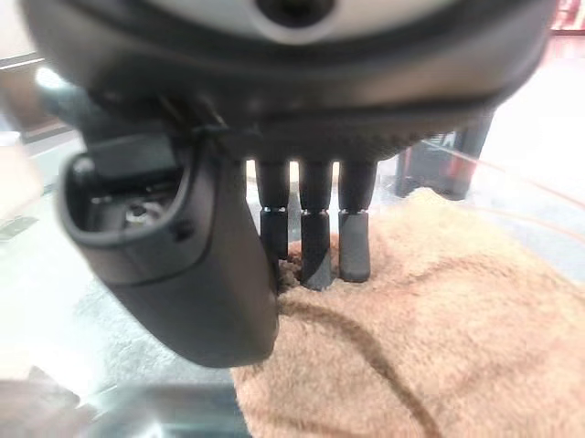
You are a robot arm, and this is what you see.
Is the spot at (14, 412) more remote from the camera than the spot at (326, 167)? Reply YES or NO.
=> YES
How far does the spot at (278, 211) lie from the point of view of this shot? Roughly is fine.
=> ~134mm
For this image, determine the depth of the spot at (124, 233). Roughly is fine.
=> ~44mm
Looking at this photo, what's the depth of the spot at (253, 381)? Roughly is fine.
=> ~101mm
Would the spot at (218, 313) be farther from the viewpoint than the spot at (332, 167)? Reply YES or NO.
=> NO
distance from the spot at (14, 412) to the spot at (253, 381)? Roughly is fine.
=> ~149mm
